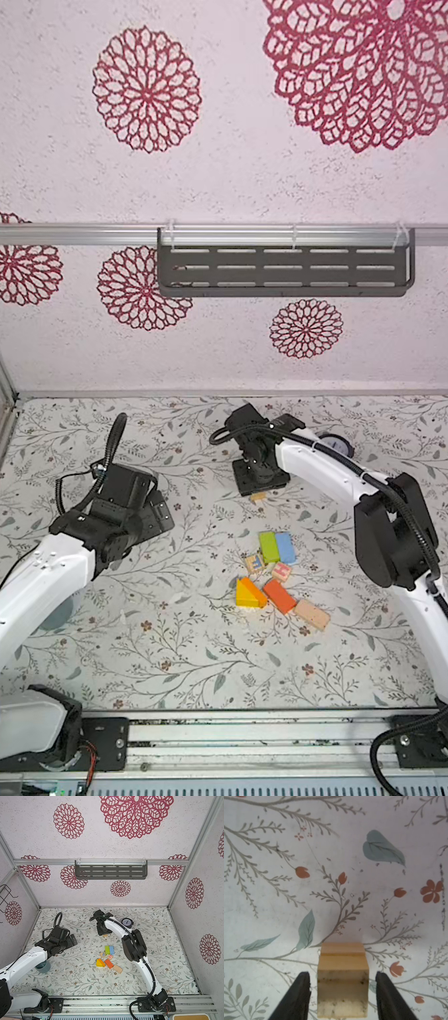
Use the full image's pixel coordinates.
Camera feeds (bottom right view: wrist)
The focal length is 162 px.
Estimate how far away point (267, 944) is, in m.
0.12
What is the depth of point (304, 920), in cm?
11.6
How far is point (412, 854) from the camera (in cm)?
11.2
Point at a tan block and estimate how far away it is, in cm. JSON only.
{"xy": [342, 999], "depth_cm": 9.2}
